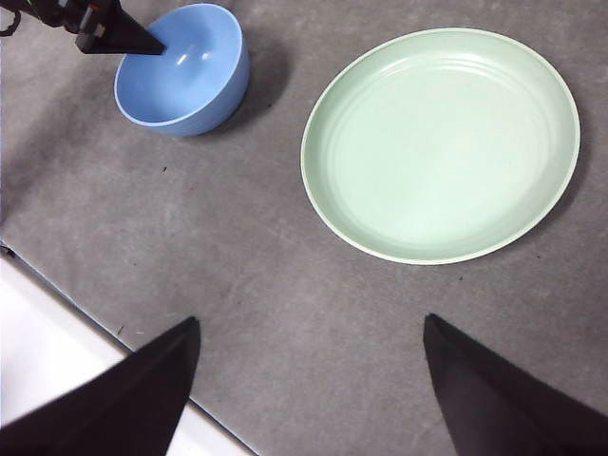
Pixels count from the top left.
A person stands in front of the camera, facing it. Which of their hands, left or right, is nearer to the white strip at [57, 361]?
right
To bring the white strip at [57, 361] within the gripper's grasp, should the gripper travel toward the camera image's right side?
no
